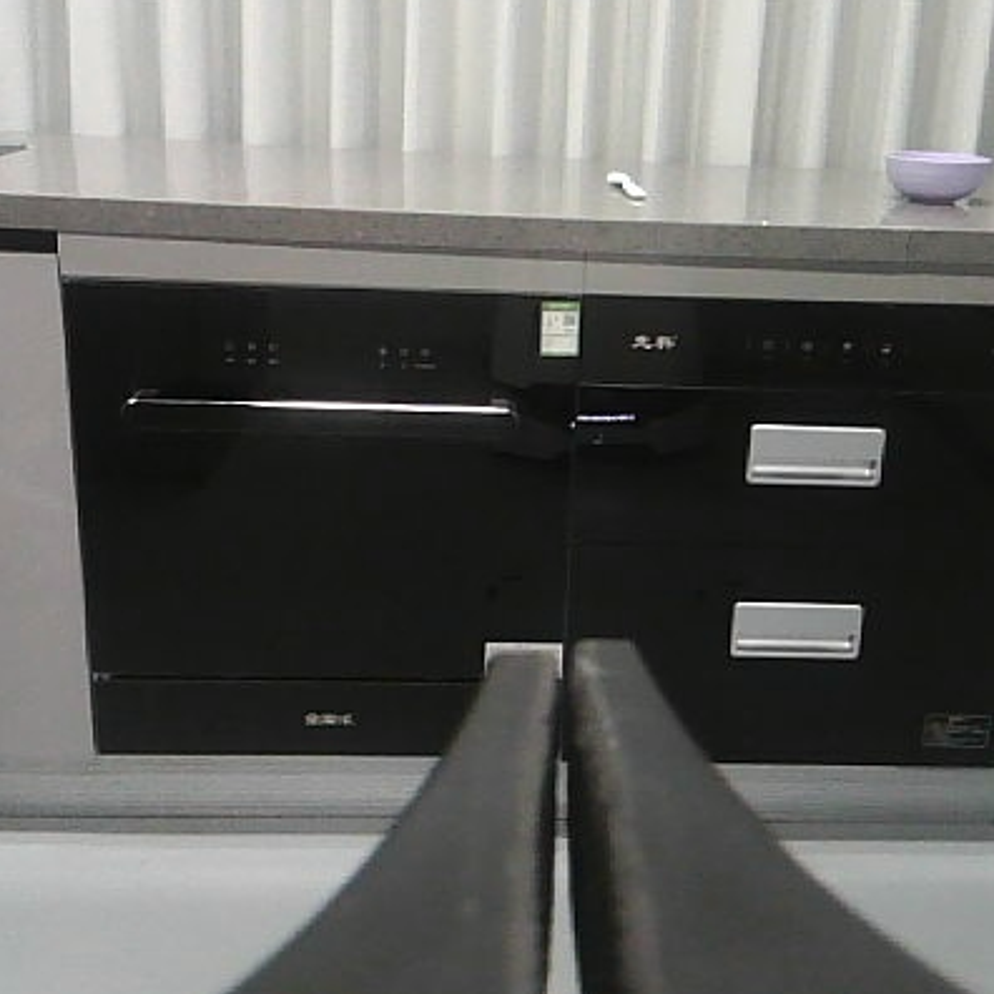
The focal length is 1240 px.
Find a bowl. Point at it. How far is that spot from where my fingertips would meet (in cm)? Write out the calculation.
Where the fingertips would meet: pixel (559, 727), depth ≈ 12.0 cm
Bowl: pixel (942, 174), depth ≈ 158.4 cm
Ahead = object depth - fingertip depth = 158.4 - 12.0 = 146.4 cm
Right of the fingertips ≈ 48.7 cm
Down from the fingertips ≈ -33.6 cm
Total distance = sqrt(ahead^2 + right^2 + down^2) = sqrt(146.4^2 + 48.7^2 + (-33.6)^2) = 157.9 cm
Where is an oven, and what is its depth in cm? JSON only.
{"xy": [320, 523], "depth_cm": 150.5}
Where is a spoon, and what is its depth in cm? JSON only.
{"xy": [628, 184], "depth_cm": 163.6}
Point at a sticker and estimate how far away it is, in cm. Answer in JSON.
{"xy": [561, 330], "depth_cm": 144.7}
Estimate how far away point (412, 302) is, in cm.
142.9
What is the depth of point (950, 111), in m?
2.03
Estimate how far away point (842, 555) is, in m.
1.56
